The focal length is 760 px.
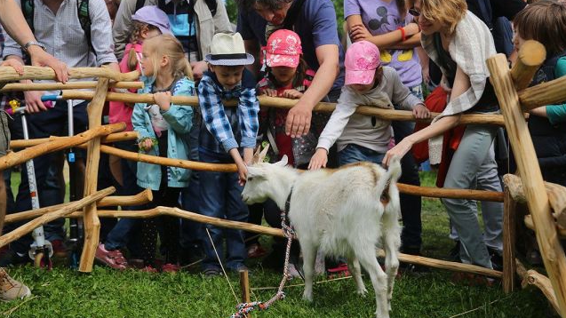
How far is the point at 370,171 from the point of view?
15.2 ft

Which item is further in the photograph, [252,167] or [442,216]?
[442,216]

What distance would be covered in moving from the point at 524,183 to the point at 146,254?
367 cm

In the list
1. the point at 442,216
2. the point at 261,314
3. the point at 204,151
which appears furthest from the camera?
the point at 442,216

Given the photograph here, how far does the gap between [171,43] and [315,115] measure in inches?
53.1

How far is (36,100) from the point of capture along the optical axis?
6.61 m

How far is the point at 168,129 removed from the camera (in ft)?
20.6

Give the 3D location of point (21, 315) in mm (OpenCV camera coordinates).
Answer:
(-1680, 1009, 4870)

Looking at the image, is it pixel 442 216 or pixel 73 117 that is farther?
pixel 442 216

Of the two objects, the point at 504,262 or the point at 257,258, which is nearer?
the point at 504,262

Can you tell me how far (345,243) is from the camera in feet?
15.8

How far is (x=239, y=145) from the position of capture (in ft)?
19.7

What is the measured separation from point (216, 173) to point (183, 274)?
32.8 inches

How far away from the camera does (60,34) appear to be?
6806mm

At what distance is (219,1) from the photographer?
279 inches

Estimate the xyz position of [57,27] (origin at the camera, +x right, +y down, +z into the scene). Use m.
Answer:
(-2.01, -1.17, 6.79)

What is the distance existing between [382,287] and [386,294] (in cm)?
6

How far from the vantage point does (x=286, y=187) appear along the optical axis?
17.3 feet

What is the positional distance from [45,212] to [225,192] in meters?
1.44

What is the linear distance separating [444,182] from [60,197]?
12.0 ft

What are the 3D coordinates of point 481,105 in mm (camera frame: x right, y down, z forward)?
(1390, -377, 5386)

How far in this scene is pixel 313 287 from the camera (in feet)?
18.3

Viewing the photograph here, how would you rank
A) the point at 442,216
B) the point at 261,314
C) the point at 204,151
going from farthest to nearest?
the point at 442,216 → the point at 204,151 → the point at 261,314
